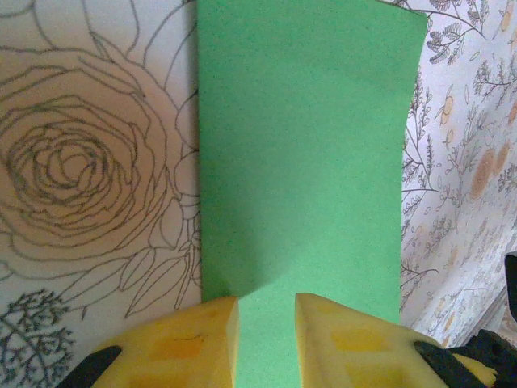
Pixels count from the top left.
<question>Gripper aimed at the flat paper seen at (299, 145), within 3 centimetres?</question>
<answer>no</answer>
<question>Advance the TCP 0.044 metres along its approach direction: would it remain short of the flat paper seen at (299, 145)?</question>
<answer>no</answer>
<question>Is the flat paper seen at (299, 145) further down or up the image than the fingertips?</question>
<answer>up</answer>
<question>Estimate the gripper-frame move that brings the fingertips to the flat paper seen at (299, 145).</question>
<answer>0.9 centimetres right, 4.5 centimetres up, 1.9 centimetres forward</answer>
